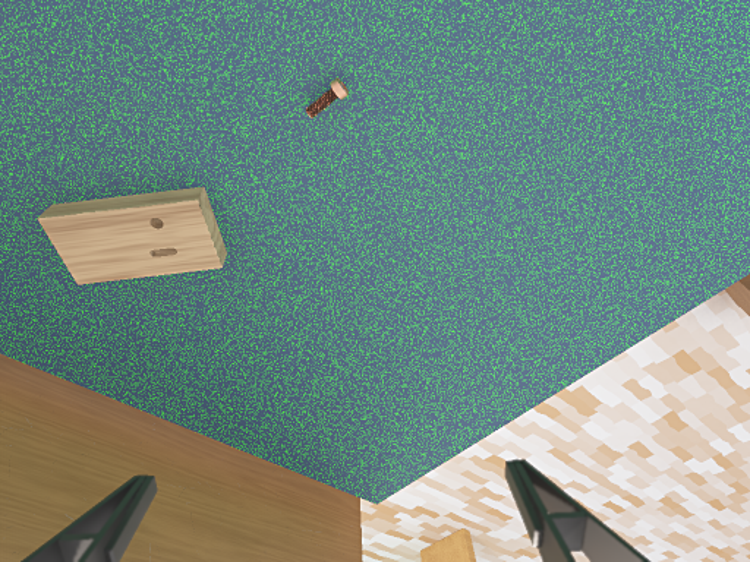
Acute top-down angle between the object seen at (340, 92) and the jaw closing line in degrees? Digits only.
36

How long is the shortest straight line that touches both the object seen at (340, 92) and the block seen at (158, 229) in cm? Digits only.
11.8

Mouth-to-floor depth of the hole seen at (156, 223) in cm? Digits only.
0.9

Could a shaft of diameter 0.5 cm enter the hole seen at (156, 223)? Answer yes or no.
Yes

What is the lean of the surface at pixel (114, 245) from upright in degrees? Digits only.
90

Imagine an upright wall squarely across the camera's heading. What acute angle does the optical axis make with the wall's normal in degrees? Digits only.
53

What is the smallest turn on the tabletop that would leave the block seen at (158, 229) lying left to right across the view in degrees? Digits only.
5

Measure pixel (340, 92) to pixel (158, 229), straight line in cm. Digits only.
19.8

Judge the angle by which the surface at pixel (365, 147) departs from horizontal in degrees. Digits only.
0

